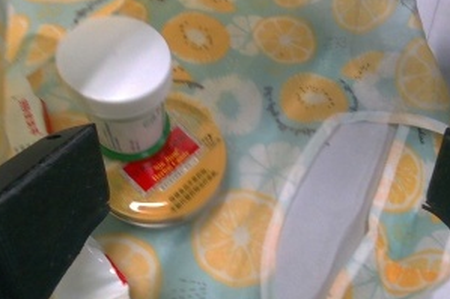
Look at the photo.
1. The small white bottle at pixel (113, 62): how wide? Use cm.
3.6 centimeters
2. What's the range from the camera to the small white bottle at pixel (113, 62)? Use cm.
12.1 centimeters
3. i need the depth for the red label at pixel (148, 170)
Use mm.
161 millimeters
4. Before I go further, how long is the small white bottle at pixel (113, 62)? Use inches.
2.4 inches
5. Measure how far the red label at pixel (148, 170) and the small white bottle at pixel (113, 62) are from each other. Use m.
0.057 meters
